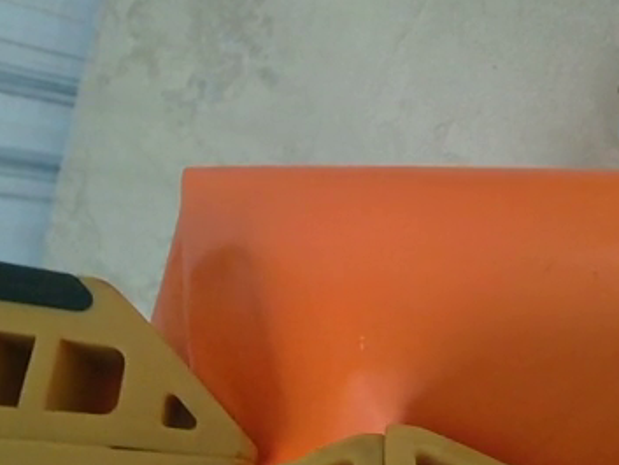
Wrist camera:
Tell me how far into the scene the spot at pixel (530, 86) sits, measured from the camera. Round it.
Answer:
0.26 metres
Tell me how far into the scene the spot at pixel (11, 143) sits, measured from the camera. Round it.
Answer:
0.65 metres
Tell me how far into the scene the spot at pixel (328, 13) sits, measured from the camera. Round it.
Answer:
0.36 metres
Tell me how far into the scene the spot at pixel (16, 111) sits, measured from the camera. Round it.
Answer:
0.64 metres
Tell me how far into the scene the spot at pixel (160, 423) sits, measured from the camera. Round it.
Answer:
0.11 metres
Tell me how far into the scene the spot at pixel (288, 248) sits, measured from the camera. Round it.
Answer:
0.12 metres
